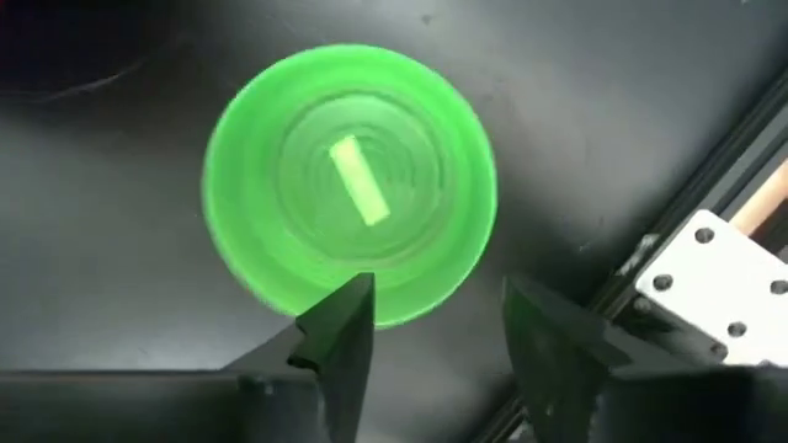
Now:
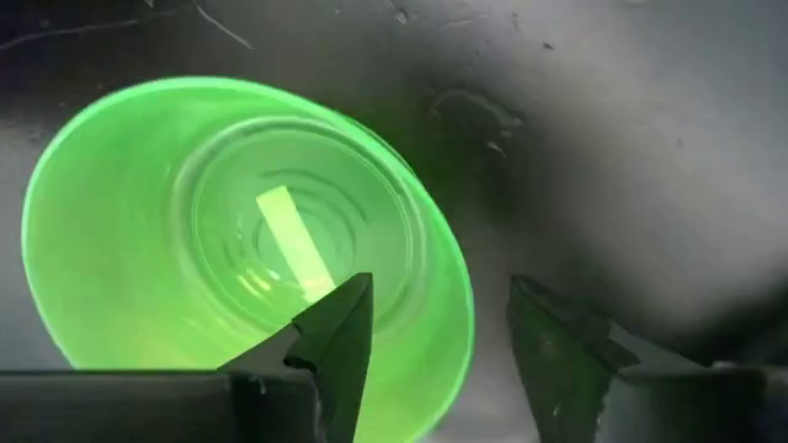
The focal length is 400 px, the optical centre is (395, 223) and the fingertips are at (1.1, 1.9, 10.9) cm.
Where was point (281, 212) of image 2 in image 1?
[347, 158]
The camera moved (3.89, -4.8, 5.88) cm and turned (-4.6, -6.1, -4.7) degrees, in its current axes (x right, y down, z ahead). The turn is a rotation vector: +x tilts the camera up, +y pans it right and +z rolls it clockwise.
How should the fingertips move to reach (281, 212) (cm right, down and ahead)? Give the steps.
Match in image 1: (347, 158)
Lens distortion: small
Corrected for the turn = (347, 158) rotated by (4.6, 6.1, 4.7) degrees = (396, 123)
Shift in x = 396 - 281 = 115 px
Pixels from centre = 396 - 395 = 1 px
Depth = (focal length * move right - pixels from centre * move ahead) / shift = (400 * 3.89 - 1 * 5.88) / 115 = (1556 - 5.88) / 115 = 1550.12 / 115 = 13.5 cm
Right of the camera = (x - centre x) * depth / focal length = (281 - 395) * 13.5 / 400 = -3.8 cm
Down from the camera = (y - centre y) * depth / focal length = (212 - 223) * 13.5 / 400 = -0.4 cm
From the fingertips = (right, down, depth) - fingertips = (-3.8, -0.4, 13.5) - (1.1, 1.9, 10.9) = (-4.9, -2.3, 2.6) cm
Between the fingers? no
